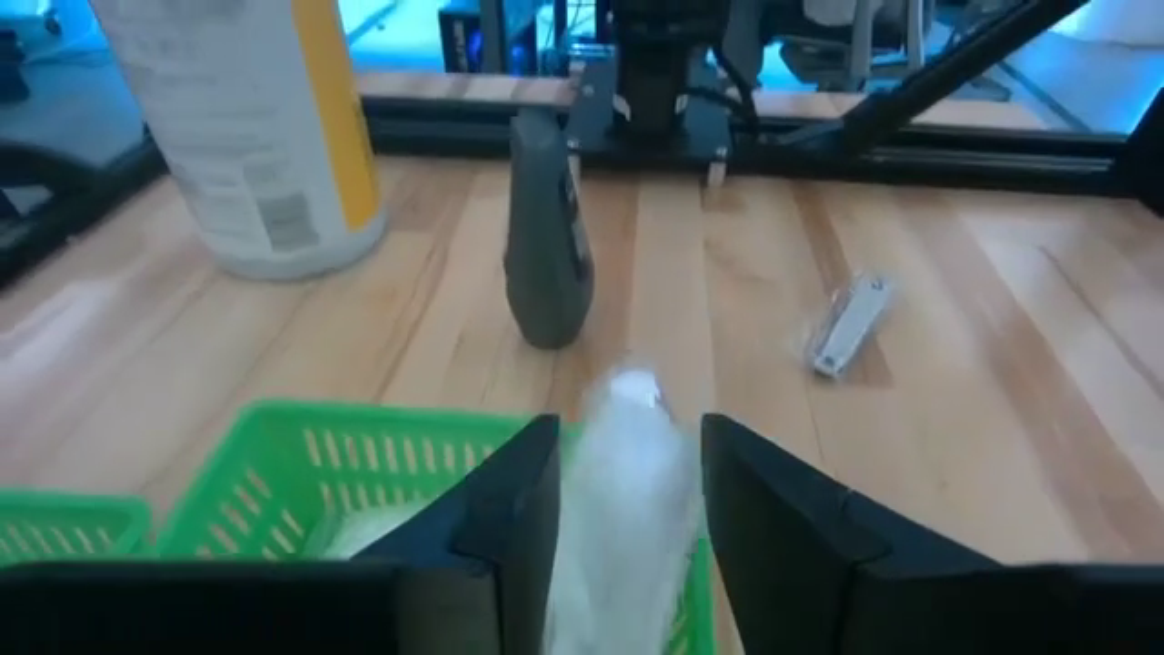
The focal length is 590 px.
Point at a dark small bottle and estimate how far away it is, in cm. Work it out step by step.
Location: (548, 248)
Edge pixels: (535, 110), (555, 348)
Size in pixels = sqrt((555 - 535)**2 + (348 - 110)**2) = 239 px
Physical size ~ 11.4 cm
Distance from the camera = focal length * physical size / size in pixels = 590 * 11.4 / 239 = 28.1 cm
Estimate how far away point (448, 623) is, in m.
0.04
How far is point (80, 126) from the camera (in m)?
2.59
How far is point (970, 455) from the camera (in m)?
0.26
